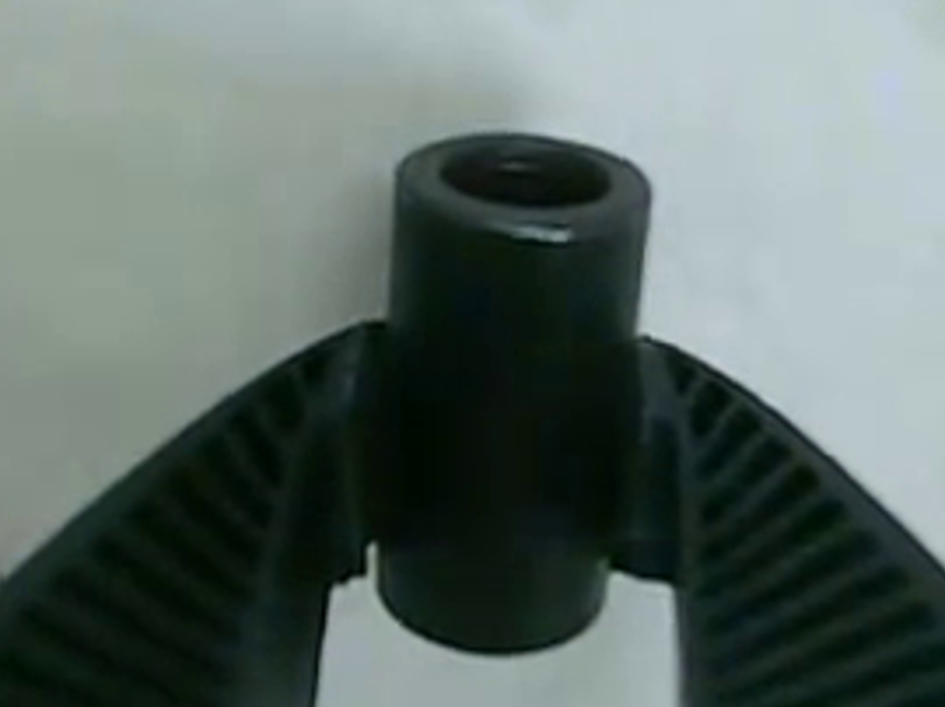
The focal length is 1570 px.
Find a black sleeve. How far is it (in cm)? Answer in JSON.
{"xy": [512, 351], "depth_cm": 11.2}
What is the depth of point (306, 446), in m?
0.110
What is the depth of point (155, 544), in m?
0.102
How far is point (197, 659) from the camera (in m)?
0.093
